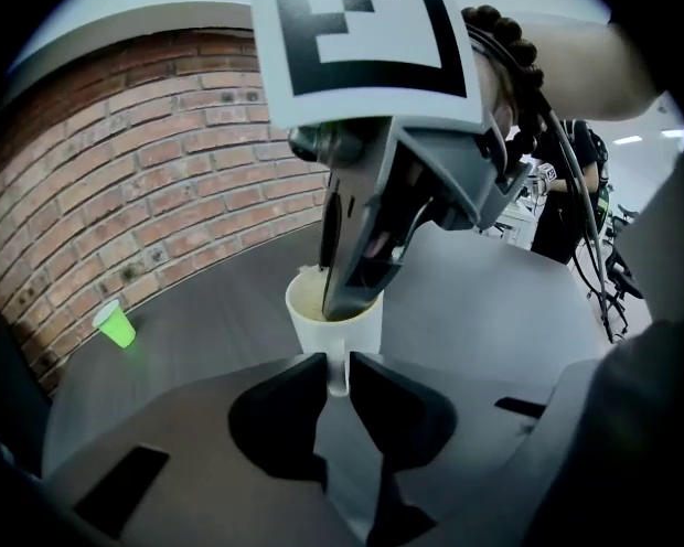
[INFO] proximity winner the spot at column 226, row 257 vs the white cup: white cup
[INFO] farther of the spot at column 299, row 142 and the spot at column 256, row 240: spot at column 256, row 240
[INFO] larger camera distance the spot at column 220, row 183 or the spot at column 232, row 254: spot at column 232, row 254
